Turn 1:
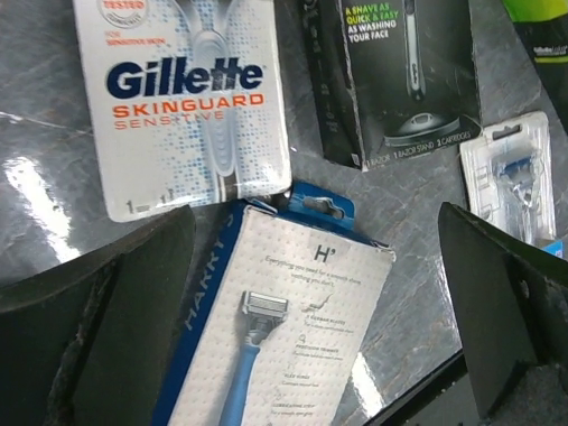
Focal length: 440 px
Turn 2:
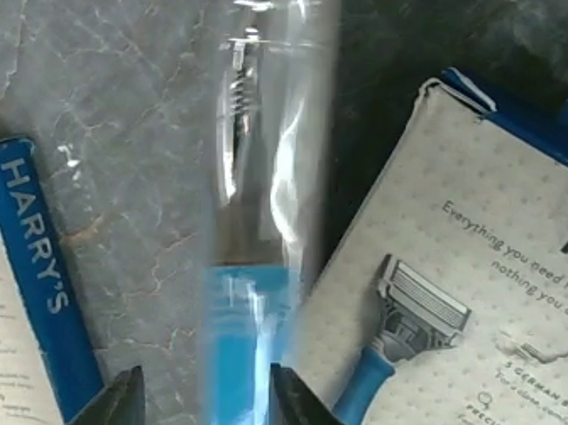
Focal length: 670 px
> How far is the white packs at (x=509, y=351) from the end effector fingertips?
9.5 cm.
